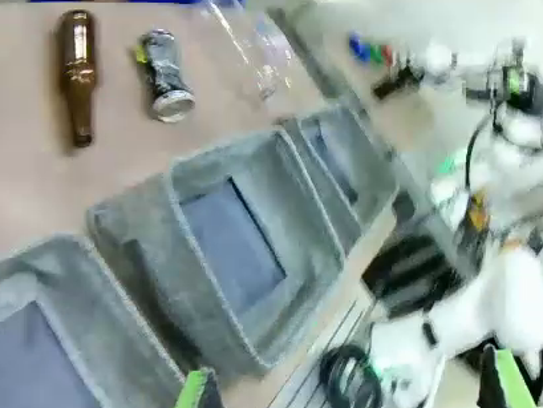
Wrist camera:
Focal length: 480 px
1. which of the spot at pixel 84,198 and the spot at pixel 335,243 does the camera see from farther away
Of the spot at pixel 84,198 and the spot at pixel 335,243, the one farther from the camera is the spot at pixel 335,243.
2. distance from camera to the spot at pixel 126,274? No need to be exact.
From the look of it, the spot at pixel 126,274 is 450 millimeters from the camera.
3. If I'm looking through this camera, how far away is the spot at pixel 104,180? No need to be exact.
From the lens, the spot at pixel 104,180 is about 521 millimeters away.
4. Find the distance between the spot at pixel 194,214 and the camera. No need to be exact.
From the lens, the spot at pixel 194,214 is about 600 millimeters away.
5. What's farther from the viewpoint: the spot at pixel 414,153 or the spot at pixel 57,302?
Measured from the camera, the farther of the spot at pixel 414,153 and the spot at pixel 57,302 is the spot at pixel 414,153.
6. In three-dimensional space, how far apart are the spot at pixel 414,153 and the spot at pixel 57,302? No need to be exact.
The estimated distance from the spot at pixel 57,302 to the spot at pixel 414,153 is 1828 millimeters.
